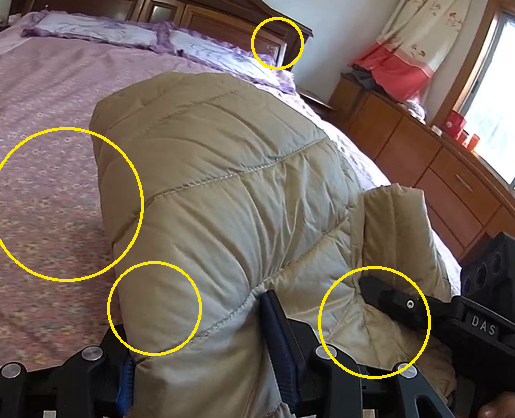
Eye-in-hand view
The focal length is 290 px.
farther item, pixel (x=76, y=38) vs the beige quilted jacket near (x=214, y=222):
pixel (x=76, y=38)
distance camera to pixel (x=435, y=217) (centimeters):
145
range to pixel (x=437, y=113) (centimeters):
183
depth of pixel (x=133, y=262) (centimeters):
9
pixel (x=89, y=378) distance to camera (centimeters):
6
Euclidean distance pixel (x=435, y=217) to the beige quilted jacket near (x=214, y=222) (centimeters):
172
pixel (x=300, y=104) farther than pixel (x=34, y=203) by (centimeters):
120
